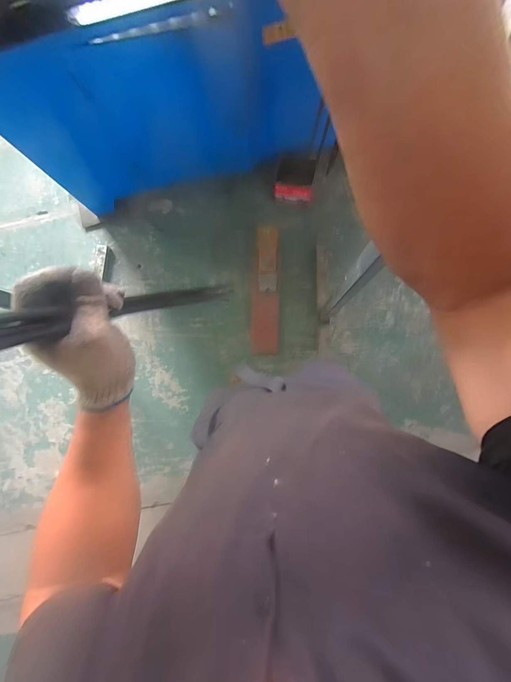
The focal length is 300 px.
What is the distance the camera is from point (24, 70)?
3.475 ft

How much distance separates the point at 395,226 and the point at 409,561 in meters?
0.194

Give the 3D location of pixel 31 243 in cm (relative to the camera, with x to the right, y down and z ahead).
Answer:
(-120.5, -52.7, 161.0)

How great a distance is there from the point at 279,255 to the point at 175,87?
32.79 inches

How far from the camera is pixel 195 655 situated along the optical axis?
162mm

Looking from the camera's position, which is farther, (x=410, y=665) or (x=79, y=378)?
(x=79, y=378)

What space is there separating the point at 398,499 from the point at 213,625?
12.9 centimetres

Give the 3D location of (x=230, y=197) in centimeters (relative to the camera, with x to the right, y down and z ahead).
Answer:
(-13.0, -73.9, 154.4)

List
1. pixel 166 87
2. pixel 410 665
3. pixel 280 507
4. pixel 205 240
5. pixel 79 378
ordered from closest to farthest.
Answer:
pixel 410 665, pixel 280 507, pixel 79 378, pixel 166 87, pixel 205 240

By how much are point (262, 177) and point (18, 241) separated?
1347mm

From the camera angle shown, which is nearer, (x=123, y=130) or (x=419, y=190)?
(x=419, y=190)

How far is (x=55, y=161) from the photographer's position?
1.326 meters

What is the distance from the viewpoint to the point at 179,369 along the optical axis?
60.82 inches

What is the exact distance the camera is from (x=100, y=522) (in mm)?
314

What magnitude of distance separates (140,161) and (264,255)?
2.509 feet

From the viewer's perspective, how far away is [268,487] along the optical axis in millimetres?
247

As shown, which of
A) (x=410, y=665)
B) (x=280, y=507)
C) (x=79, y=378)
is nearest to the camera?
(x=410, y=665)

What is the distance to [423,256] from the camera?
0.201 meters

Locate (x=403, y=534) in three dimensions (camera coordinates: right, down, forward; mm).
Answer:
(82, 108, 166)

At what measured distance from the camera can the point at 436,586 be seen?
0.142 metres

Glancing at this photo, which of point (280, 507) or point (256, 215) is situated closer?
point (280, 507)

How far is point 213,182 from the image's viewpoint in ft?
5.012

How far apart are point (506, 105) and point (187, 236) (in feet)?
5.324
